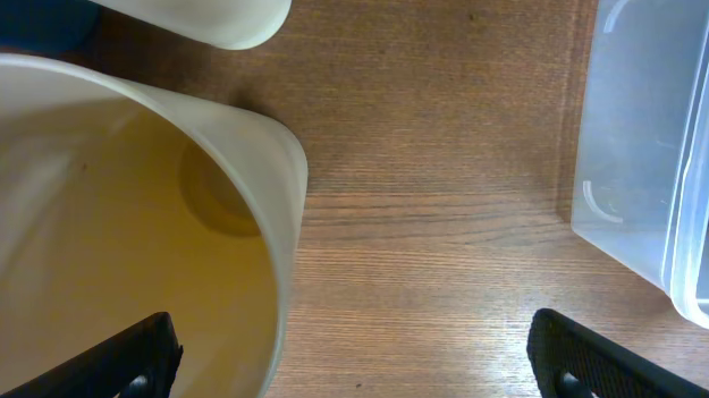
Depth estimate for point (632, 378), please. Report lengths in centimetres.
around 6.1 cm
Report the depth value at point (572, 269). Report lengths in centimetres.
around 25.1 cm
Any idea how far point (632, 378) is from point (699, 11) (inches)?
around 5.9 in
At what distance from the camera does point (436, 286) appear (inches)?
around 9.9 in
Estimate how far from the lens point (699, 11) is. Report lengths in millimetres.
around 136 mm
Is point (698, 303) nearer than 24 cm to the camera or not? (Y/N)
Y
